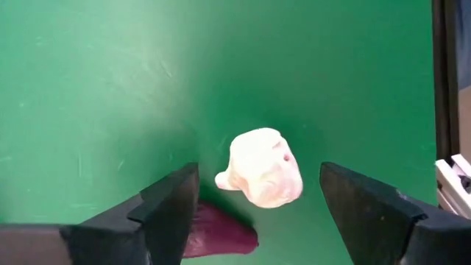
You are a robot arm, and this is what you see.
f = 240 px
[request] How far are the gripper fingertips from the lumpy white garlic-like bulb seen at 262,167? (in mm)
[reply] around 12 mm
